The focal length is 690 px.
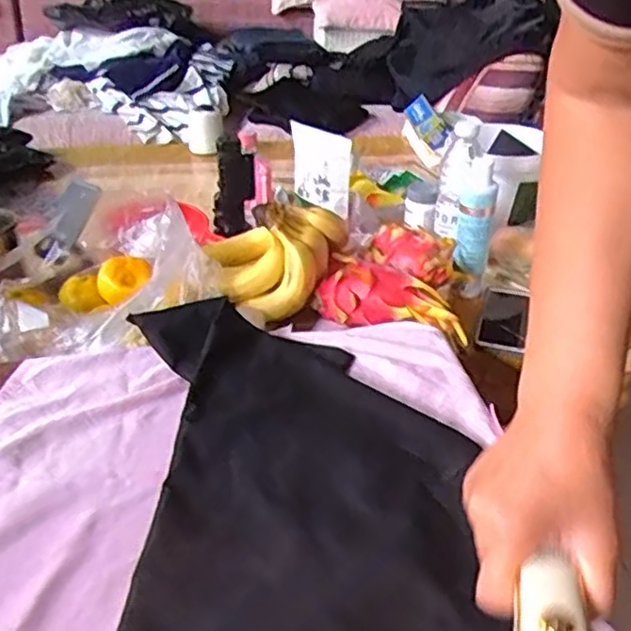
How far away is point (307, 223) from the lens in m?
0.88

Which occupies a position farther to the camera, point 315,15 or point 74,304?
point 315,15

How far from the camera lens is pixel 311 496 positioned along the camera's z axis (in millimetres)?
561

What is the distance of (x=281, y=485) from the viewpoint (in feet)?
1.88

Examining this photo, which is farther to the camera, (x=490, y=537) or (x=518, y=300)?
(x=518, y=300)

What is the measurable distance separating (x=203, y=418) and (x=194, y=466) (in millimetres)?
56

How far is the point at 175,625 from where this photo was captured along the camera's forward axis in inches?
17.87

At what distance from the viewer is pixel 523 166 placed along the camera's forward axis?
1.00 m

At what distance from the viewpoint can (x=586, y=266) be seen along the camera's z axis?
0.39m

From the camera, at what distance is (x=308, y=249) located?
0.84m

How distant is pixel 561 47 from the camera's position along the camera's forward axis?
15.33 inches

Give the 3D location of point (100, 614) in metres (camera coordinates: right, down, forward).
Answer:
(-0.147, 0.205, 0.473)

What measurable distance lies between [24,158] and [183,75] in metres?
0.87

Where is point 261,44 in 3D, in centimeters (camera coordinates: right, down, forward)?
(-18.0, -90.4, 229.1)

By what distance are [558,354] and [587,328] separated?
2.2cm

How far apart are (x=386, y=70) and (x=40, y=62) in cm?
111.8

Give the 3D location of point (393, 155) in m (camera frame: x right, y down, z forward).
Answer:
(0.173, -0.354, 1.517)

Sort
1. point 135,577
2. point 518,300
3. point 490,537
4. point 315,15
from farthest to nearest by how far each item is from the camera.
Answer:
point 315,15, point 518,300, point 135,577, point 490,537

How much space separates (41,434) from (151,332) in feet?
0.48

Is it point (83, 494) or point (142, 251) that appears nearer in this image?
point (83, 494)

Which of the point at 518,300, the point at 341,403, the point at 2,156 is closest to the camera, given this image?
the point at 341,403

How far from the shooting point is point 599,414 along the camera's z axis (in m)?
0.38

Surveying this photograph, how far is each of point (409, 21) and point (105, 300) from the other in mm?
1893
